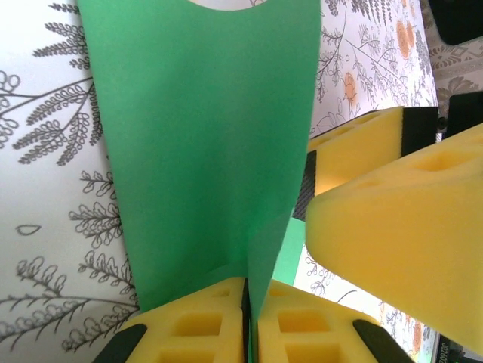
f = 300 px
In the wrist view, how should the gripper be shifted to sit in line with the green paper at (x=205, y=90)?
Left: 1.4 centimeters, up: 5.7 centimeters.
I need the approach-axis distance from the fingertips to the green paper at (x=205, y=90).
2.9 centimeters.
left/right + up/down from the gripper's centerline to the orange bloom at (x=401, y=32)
Right: 17.0 centimeters, up: 8.0 centimeters.
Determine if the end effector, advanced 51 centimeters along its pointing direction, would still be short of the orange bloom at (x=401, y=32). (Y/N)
N.
